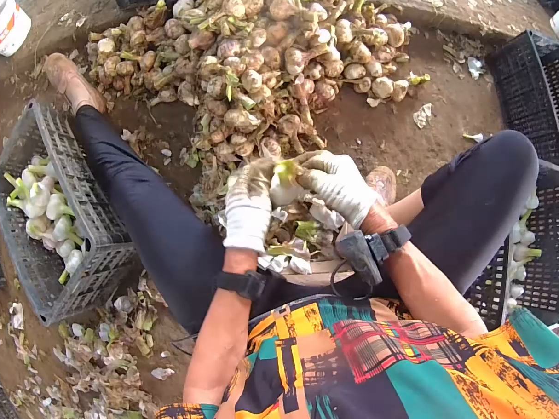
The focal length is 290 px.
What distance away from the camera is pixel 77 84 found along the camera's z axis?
1.770 feet

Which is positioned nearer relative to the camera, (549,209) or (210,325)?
(210,325)

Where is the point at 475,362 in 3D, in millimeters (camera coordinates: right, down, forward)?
(163, 137, 174)

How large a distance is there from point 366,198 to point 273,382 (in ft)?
0.775

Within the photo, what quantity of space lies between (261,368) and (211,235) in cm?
20.7

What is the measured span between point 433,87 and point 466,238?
55.8 centimetres

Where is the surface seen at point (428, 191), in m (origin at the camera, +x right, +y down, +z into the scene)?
(0.245, -0.028, 0.424)

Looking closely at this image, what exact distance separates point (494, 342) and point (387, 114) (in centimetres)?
61.6

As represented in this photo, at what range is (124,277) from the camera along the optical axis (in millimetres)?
627

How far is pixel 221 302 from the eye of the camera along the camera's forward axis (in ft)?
1.106

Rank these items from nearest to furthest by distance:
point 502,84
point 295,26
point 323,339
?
point 323,339 < point 295,26 < point 502,84

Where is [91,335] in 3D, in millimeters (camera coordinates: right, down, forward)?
(-524, 350, 598)

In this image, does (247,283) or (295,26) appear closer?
(247,283)

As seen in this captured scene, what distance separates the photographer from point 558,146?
47.9 cm

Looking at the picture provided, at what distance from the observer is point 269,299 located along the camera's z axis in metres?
0.382

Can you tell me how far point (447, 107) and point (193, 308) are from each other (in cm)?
81.3

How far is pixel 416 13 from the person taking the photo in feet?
2.017

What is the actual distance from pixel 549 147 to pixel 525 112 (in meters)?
0.140

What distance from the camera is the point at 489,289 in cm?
51.0

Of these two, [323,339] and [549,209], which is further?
[549,209]

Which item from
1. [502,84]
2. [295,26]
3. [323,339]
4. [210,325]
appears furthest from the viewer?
[502,84]

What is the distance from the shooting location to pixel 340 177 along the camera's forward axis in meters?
0.347

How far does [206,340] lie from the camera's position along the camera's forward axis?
32.3 cm
